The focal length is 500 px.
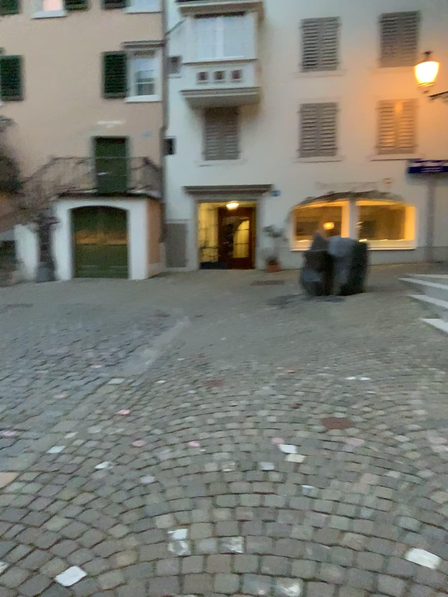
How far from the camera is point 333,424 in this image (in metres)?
3.15

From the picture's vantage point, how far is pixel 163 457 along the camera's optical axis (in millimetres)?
2764

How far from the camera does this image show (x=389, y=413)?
3.30 metres

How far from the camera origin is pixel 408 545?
1.96m

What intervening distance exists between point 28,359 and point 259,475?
321 cm

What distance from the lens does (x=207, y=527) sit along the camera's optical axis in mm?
2113

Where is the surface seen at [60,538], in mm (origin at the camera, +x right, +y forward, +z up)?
(-677, 2064, -1029)

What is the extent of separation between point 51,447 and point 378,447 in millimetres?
1898

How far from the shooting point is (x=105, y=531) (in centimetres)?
210

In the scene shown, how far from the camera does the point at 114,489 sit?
2426 millimetres

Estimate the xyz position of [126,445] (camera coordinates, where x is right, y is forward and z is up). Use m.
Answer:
(-0.57, 2.93, -0.91)

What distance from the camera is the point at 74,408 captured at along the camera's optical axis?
3596mm

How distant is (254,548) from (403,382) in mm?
2334

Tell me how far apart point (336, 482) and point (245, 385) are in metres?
1.64

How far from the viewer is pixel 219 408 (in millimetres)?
3521

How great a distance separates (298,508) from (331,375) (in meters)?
2.04

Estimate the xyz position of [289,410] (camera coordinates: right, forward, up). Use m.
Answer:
(0.46, 3.42, -0.82)
